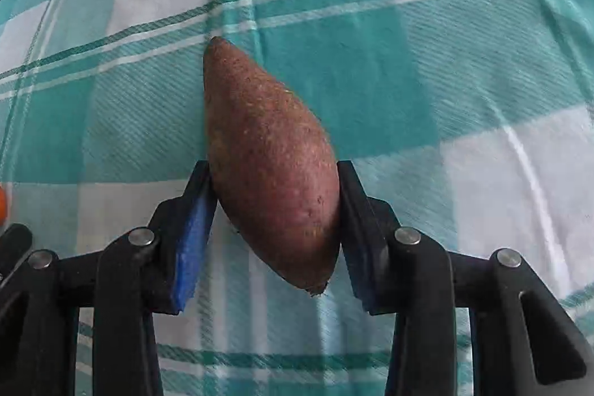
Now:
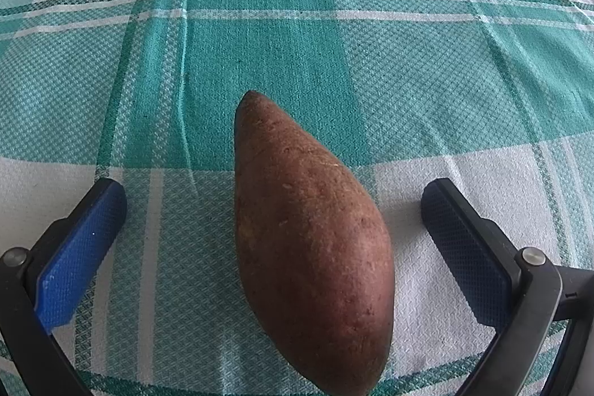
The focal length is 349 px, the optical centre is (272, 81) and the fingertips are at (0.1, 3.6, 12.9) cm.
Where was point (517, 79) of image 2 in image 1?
[569, 37]
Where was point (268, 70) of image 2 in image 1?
[339, 69]
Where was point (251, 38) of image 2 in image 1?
[318, 39]
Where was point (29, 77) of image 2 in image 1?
[123, 108]
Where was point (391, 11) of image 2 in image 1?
out of view
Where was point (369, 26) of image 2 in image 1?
[425, 6]
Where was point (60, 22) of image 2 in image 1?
[139, 51]
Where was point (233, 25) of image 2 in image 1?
[300, 28]
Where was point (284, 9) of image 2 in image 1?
[343, 3]
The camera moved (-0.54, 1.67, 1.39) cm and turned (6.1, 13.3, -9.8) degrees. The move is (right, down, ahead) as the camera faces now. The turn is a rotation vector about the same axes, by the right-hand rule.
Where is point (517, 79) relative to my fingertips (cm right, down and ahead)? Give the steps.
Match in image 1: (569, 37)
Lens distortion: too large to triangulate
Estimated depth ≈ 13.7 cm
Right of the camera ≈ 11.7 cm
Down from the camera ≈ -0.1 cm
Offset = (right, down, depth) - fingertips = (11.7, -0.1, 13.7) - (0.1, 3.6, 12.9) = (11.6, -3.7, 0.8) cm
Is that point where the fingertips would close? no
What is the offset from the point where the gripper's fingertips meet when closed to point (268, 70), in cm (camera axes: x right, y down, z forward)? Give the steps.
Match in image 1: (339, 69)
Lens distortion: small
With the camera's turn undone = (339, 69) rotated by (-6.1, -13.3, 9.8) degrees = (255, 111)
Shift in y = 111 - 70 = 41 px
Pixels from centre = 111 - 81 = 30 px
Depth = (focal length · move down - pixels from centre · move ahead) / shift = (349 · 1.67 - 30 · 1.39) / 41 = (582.83 - 41.7) / 41 = 541.13 / 41 = 13.2 cm
Right of the camera = (x - centre x) · depth / focal length = (268 - 272) · 13.2 / 349 = -0.2 cm
Down from the camera = (y - centre y) · depth / focal length = (70 - 81) · 13.2 / 349 = -0.4 cm
Offset = (right, down, depth) - fingertips = (-0.2, -0.4, 13.2) - (0.1, 3.6, 12.9) = (-0.3, -4.0, 0.3) cm
Is that point where the fingertips would close? no
